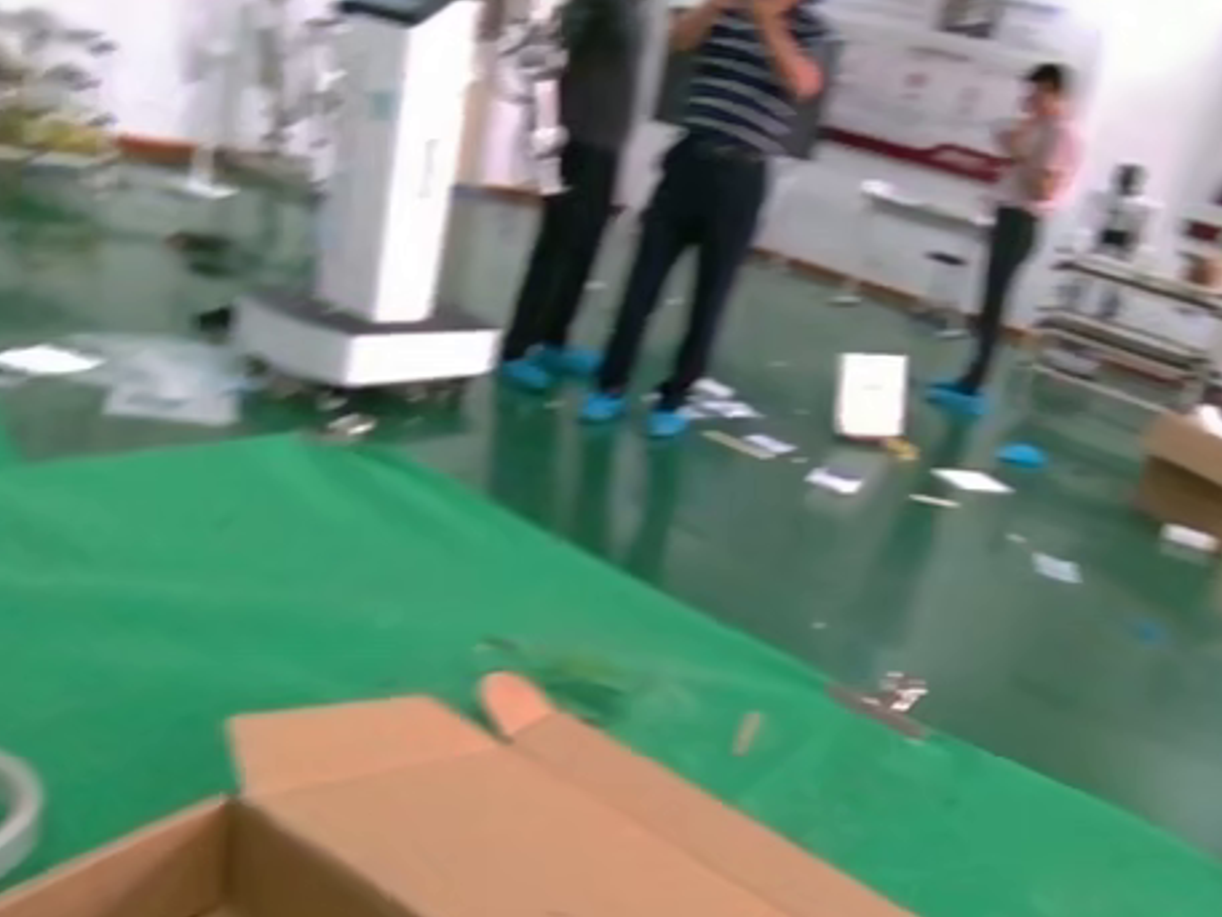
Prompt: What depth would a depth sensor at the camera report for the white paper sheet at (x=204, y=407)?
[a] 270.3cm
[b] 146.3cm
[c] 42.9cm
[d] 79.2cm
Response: a

